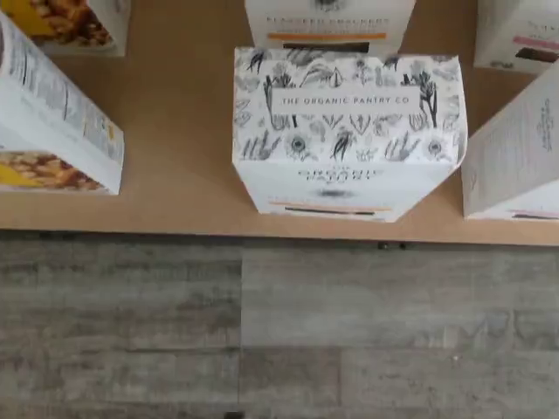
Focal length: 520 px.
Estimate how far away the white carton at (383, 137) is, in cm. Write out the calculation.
Real span ≈ 12.2 cm
Endpoints: (233, 130), (465, 141)
Apparent span = √((465 − 233)² + (141 − 130)²) = 232 px
Depth = focal length × real span ÷ apparent span = 520 × 12.2 ÷ 232 = 27.3 cm
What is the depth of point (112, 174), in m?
0.440
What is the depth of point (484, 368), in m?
0.502
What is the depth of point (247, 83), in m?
0.282
